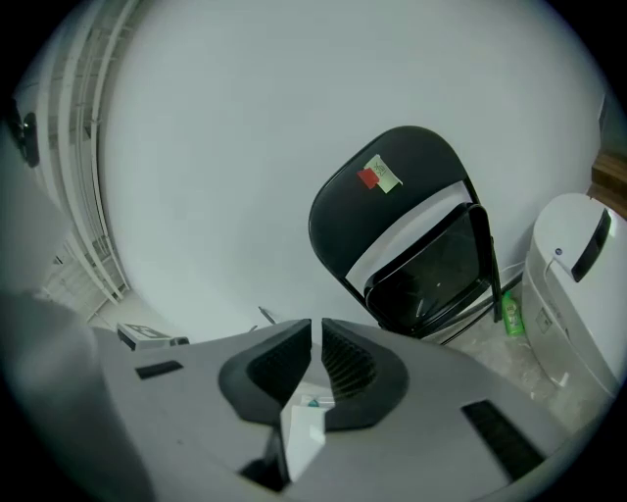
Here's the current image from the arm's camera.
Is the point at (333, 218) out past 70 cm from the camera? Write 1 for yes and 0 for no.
0

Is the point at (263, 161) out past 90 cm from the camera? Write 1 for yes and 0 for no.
0

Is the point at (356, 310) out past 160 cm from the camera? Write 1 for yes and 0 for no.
0

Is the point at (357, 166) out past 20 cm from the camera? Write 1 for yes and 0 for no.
1

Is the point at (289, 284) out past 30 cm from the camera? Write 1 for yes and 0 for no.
1

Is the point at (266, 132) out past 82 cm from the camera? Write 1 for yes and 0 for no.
0

